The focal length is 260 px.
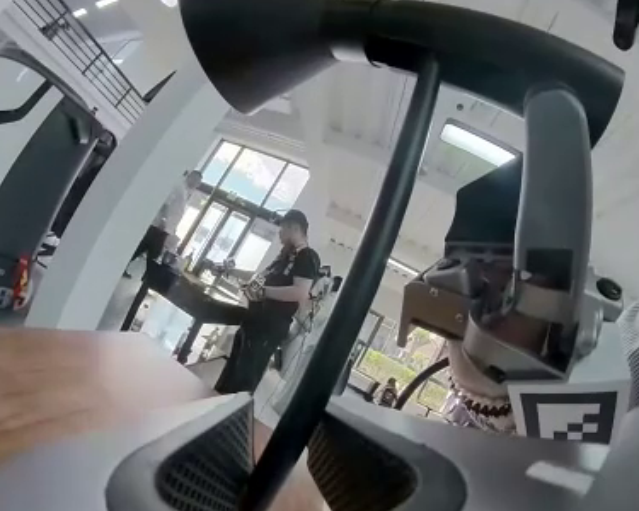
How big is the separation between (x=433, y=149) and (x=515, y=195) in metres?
2.562

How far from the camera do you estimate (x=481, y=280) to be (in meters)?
0.157

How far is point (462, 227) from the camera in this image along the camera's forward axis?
0.180 metres

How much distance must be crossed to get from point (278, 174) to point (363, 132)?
14.585 feet

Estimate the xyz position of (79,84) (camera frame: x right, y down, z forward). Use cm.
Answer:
(-447.5, -350.3, 321.5)

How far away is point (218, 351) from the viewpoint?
1878 millimetres

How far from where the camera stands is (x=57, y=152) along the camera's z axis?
0.745m

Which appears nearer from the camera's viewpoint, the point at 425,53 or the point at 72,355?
the point at 425,53

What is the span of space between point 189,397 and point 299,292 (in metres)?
1.072

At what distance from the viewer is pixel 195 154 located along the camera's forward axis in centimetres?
104.0

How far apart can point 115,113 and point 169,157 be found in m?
5.971

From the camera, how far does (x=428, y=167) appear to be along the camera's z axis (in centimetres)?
254.8

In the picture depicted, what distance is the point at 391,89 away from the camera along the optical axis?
1.933m

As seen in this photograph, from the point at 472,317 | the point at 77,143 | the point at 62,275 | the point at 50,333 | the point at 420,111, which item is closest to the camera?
the point at 420,111

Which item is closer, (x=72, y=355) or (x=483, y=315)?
(x=483, y=315)

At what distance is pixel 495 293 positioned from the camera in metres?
0.151

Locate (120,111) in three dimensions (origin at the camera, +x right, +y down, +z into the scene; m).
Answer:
(-4.433, -3.458, 4.477)

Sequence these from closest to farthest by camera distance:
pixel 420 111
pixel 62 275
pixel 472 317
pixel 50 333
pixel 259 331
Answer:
pixel 420 111 < pixel 472 317 < pixel 50 333 < pixel 62 275 < pixel 259 331

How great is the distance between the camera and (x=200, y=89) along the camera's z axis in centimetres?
91.4

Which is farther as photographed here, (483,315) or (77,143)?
(77,143)

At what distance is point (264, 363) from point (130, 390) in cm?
136.5

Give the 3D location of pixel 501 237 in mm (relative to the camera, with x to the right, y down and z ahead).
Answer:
(121, -13, 158)

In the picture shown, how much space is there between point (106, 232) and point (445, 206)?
3.289m
